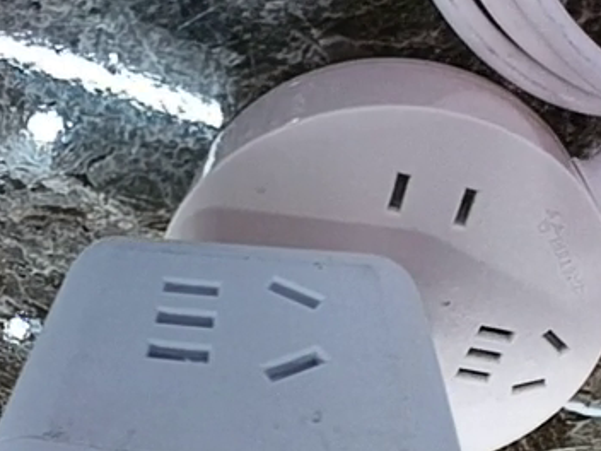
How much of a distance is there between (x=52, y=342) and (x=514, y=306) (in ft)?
0.266

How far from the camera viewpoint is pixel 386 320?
0.260 feet

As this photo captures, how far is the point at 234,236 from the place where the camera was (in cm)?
10.5

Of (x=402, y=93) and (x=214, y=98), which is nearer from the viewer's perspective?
(x=402, y=93)

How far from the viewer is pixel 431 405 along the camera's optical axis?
0.220ft

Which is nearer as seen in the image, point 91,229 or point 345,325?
point 345,325

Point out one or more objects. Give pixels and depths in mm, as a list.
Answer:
- round pale pink socket (473, 222): 98 mm
- white cube plug (226, 427): 60 mm

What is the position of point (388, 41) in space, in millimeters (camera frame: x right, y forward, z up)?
(19, 117, 38)

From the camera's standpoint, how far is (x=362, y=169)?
9.5cm

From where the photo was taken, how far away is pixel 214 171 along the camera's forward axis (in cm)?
9.9

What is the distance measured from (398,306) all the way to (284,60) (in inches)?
2.52

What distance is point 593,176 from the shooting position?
11.9 centimetres

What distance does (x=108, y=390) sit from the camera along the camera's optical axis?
0.203 feet

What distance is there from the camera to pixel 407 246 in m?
0.102

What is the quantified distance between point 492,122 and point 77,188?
10.6 centimetres

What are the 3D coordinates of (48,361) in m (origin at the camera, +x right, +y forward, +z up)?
(-0.029, 0.064, -0.017)

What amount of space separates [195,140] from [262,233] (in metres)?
0.041

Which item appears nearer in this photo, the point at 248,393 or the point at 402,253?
the point at 248,393
